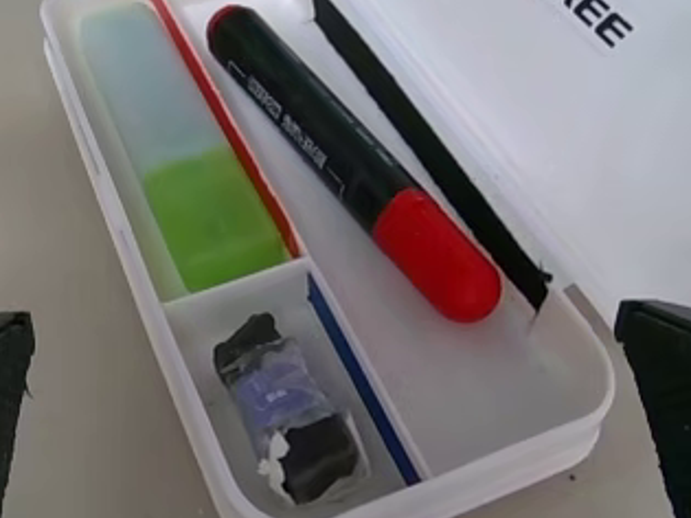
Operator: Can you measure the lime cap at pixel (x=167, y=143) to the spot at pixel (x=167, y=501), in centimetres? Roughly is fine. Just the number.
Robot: 10
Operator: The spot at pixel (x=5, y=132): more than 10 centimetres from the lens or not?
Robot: yep
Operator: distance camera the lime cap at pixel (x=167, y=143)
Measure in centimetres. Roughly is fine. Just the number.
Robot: 23
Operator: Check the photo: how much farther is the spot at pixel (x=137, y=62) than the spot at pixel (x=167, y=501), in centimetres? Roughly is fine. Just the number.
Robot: 7
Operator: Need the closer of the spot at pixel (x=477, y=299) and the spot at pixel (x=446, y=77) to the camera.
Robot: spot at pixel (x=477, y=299)
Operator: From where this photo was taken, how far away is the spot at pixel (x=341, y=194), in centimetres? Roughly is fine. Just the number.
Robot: 23
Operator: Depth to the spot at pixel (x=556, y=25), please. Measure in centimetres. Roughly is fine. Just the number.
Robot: 21
